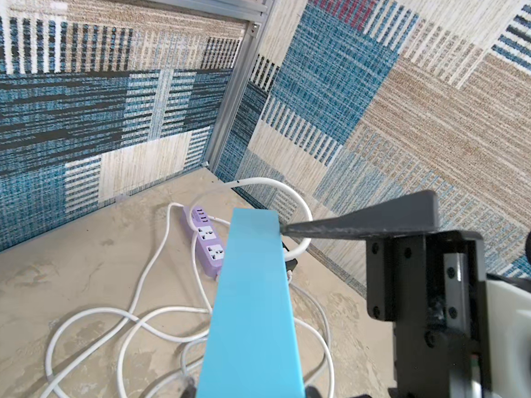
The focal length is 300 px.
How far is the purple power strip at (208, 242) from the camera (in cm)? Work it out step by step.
Actual size: about 14.7 cm
Opposite edges: (204, 211), (213, 278)
Size in pixels = sqrt((213 - 204)^2 + (278 - 211)^2) = 68 px
Distance from the camera = focal length * actual size / size in pixels = 300 * 14.7 / 68 = 64.9 cm
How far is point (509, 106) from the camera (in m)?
0.523
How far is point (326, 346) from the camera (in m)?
0.586
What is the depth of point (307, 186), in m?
0.774
